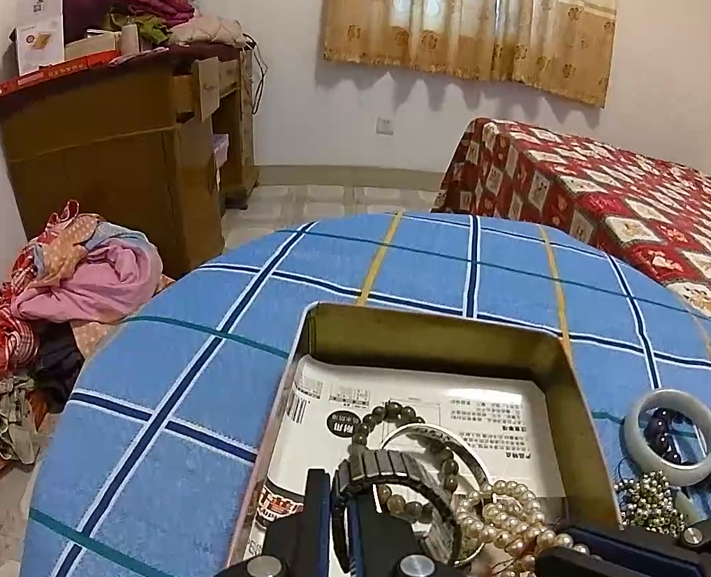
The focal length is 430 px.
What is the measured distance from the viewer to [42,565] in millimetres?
123

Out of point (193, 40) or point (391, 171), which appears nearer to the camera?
point (193, 40)

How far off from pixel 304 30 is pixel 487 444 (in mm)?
2142

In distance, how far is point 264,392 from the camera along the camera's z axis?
0.230 meters

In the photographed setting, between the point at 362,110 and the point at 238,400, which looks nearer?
the point at 238,400

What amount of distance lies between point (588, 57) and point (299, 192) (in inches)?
68.46

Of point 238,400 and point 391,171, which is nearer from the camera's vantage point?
point 238,400

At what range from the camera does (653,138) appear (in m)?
2.027

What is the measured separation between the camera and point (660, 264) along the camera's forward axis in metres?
0.490

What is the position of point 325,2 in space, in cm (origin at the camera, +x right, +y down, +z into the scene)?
(-12.1, -141.1, 174.8)

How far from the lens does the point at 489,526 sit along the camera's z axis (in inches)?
5.15

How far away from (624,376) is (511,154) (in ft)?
2.864

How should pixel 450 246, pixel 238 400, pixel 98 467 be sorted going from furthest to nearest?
1. pixel 450 246
2. pixel 238 400
3. pixel 98 467

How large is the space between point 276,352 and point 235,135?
174.5 cm

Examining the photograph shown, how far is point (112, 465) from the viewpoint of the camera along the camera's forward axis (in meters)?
0.175

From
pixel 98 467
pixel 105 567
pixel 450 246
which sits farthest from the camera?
pixel 450 246

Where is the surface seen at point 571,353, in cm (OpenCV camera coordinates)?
(16.0, 4.2, 28.7)

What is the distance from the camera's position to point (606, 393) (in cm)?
25.3

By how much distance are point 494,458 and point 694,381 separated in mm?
211

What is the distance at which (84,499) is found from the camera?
15.6cm

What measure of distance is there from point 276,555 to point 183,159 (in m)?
1.165

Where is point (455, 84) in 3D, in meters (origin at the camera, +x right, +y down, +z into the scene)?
(0.516, -1.074, 2.012)

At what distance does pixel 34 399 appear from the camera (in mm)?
837
